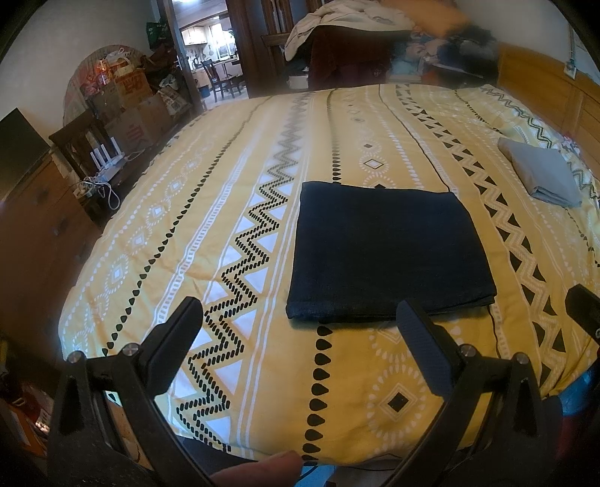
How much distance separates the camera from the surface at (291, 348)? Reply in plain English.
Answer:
The surface at (291, 348) appears at a camera distance of 25.0 cm.
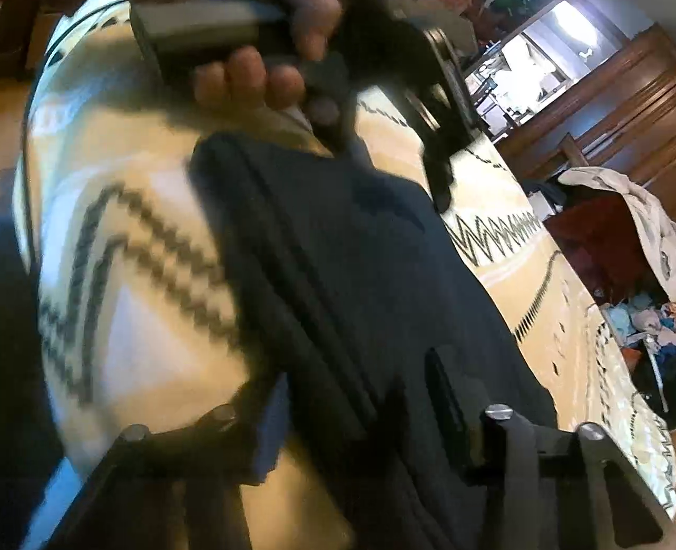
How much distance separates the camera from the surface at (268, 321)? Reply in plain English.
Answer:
The surface at (268, 321) appears at a camera distance of 11.0 cm.
